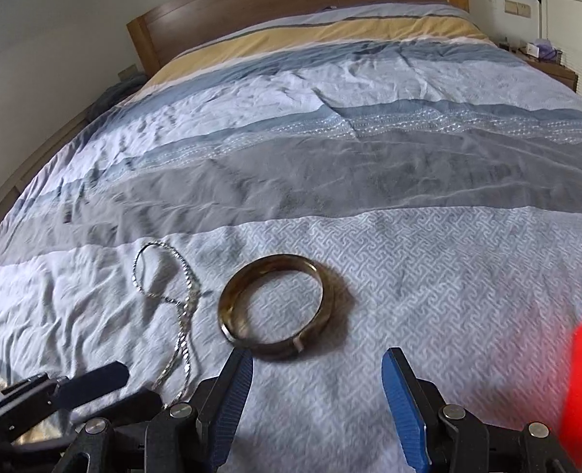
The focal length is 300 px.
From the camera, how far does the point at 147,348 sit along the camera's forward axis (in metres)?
0.188

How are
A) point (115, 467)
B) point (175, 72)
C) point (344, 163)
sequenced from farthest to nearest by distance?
1. point (175, 72)
2. point (344, 163)
3. point (115, 467)

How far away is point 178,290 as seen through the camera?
21.7cm

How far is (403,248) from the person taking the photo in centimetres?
18.3

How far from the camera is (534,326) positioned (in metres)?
0.120

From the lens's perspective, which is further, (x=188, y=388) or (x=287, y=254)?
(x=287, y=254)

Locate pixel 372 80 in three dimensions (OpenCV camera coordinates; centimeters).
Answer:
(13.8, -28.5, 47.4)

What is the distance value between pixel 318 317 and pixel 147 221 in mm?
234

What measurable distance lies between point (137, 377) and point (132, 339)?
0.115 ft

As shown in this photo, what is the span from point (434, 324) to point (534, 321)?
6.2 cm

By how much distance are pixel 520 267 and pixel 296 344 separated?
147 mm

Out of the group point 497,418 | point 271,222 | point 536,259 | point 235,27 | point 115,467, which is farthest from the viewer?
point 235,27

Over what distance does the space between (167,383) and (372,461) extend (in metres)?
0.132

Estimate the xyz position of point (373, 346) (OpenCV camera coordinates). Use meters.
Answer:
(0.043, 0.057, 0.145)

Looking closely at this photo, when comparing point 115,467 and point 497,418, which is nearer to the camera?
point 115,467

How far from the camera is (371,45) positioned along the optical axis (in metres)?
0.758

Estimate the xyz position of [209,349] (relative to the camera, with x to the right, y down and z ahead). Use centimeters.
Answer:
(-5.2, 6.9, 17.2)

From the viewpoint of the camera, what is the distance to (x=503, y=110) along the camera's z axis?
0.320 metres

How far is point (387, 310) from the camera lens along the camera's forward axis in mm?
157

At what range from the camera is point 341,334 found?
0.156m

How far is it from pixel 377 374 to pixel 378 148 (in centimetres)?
22.1

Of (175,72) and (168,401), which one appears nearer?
(168,401)

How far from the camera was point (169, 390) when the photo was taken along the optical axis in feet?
0.523
